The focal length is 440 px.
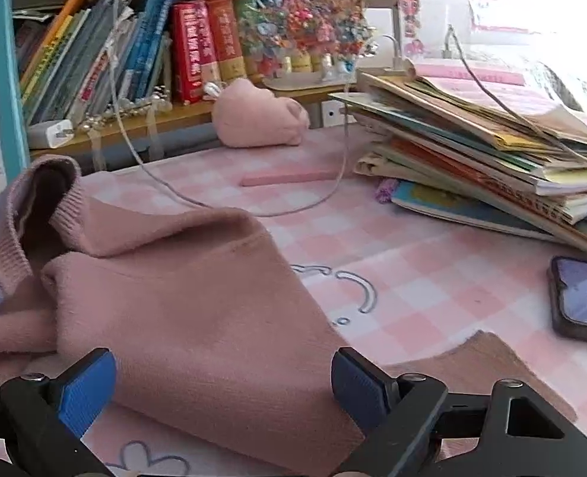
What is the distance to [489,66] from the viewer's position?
18.97 inches

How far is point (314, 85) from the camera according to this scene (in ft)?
1.96

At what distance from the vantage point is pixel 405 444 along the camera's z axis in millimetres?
68

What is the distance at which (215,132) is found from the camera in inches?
21.38

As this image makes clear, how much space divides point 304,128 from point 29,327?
40.0cm

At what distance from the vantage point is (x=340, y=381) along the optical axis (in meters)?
0.12

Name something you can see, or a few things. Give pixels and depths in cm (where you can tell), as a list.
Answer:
- bookshelf (117, 51): 51.3 cm
- dusty-pink knit garment (189, 304)
- pink checked tablecloth (444, 282): 26.7 cm
- pink plush (260, 115): 48.6 cm
- white cable (295, 210)

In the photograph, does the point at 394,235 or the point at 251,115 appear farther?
the point at 251,115

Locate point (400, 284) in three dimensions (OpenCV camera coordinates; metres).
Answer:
(0.066, 0.028, 0.267)

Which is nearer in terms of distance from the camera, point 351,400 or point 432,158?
point 351,400

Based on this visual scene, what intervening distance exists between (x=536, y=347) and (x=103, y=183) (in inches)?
16.58

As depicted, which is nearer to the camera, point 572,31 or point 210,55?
point 210,55

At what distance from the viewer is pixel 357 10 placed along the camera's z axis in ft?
1.89

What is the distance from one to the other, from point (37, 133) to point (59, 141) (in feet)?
0.10

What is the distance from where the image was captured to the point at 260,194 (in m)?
0.39

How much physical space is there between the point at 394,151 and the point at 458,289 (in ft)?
0.58

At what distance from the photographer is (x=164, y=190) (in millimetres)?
416

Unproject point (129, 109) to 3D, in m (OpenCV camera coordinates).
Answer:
(-0.209, -0.171, 0.532)
